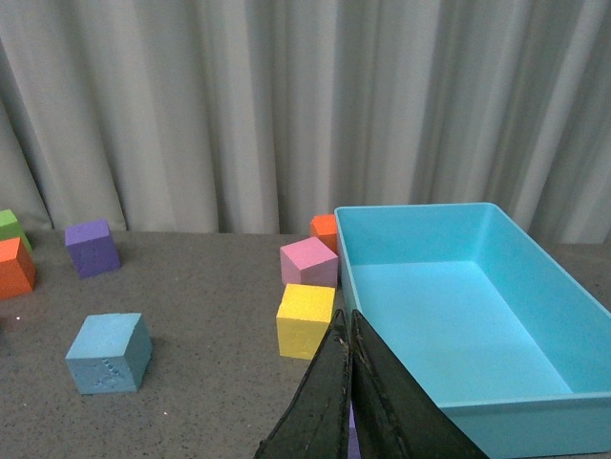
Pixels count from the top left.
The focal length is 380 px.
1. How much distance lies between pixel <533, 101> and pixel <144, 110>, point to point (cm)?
The distance is about 61.5 centimeters.
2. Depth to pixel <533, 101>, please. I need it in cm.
Approximately 60.6 centimeters.
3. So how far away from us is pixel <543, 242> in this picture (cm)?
Roughly 71.6 centimeters from the viewpoint.
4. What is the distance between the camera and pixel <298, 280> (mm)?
Its depth is about 509 millimeters.
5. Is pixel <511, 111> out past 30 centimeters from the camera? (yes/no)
Yes.
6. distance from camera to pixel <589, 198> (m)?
0.627 meters.
